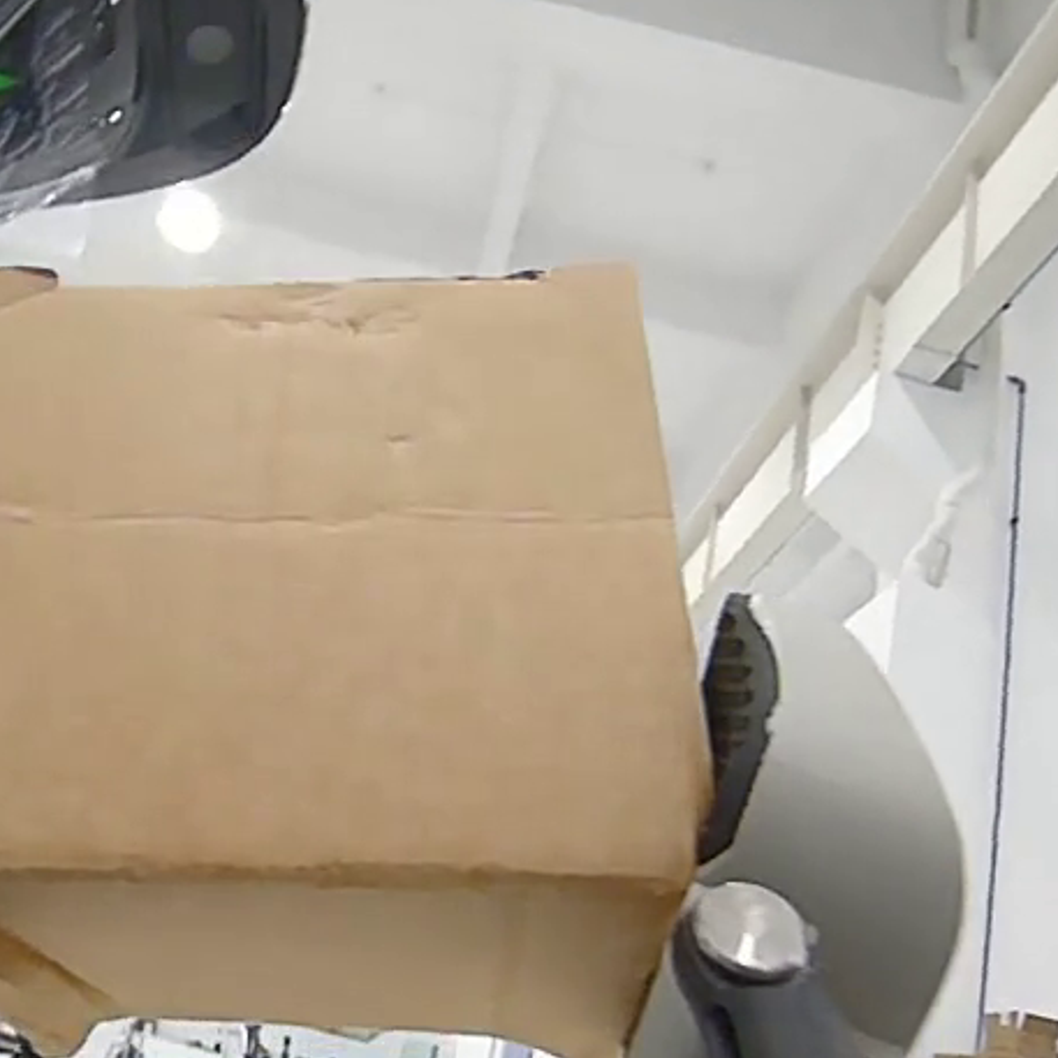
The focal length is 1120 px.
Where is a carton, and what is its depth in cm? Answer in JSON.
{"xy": [272, 665], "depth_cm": 10.5}
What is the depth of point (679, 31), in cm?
401.0
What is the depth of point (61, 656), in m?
0.106
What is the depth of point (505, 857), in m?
0.095
